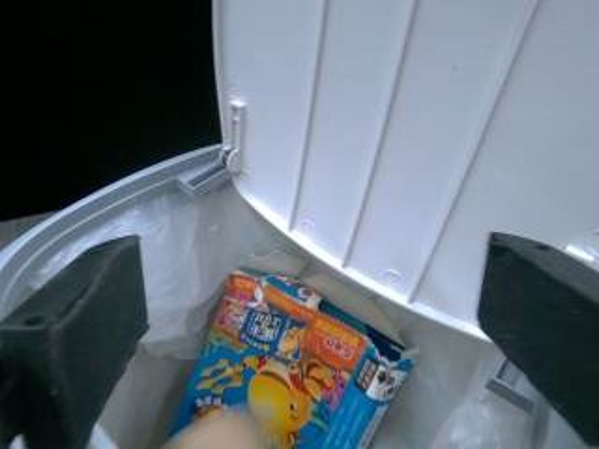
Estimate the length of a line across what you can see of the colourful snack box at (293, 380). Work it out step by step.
Physical size ~ 11.1 cm
Edge pixels: (205, 346), (383, 415)
Size in pixels = sqrt((383 - 205)**2 + (415 - 346)**2) = 191 px
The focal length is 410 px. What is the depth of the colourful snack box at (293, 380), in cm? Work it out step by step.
Depth = focal length * physical size / size in pixels = 410 * 11.1 / 191 = 23.8 cm
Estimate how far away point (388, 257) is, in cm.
16.5
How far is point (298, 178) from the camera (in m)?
0.183
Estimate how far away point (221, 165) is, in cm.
21.0
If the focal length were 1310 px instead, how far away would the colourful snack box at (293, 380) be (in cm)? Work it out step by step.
Depth = focal length * physical size / size in pixels = 1310 * 11.1 / 191 = 76.1 cm
